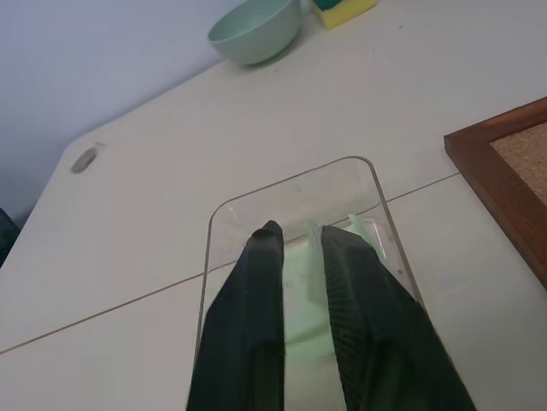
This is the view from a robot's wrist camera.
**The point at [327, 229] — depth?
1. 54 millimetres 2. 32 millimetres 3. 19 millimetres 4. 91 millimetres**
4.

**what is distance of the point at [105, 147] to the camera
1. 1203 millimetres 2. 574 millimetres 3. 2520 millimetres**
2.

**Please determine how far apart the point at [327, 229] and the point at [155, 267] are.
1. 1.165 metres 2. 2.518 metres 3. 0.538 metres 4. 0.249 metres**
4.

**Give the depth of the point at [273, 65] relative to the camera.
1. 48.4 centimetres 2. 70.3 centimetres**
1.

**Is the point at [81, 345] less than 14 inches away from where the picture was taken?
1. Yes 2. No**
1.

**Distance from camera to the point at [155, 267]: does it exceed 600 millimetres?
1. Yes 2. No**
2.

